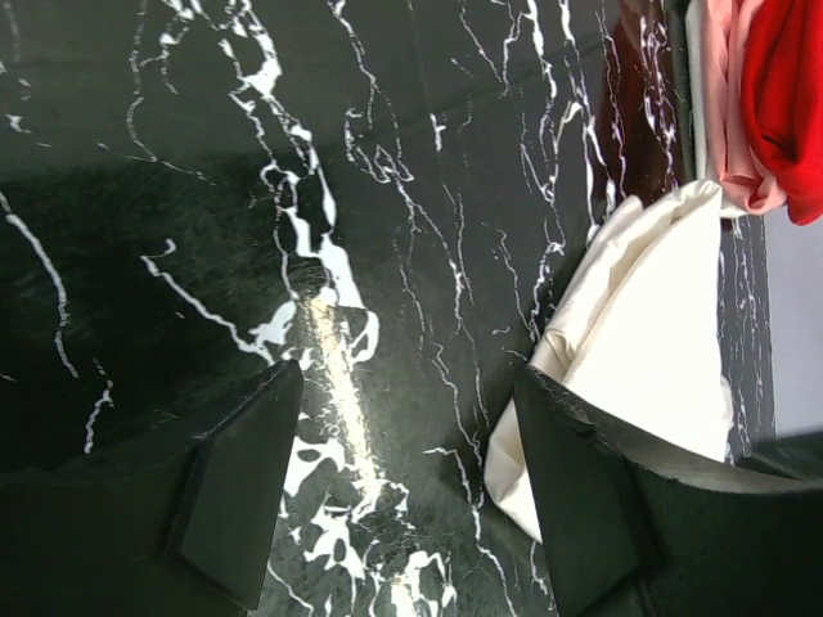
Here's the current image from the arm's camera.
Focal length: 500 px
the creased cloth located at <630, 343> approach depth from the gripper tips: 9 cm
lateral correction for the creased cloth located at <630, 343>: Right
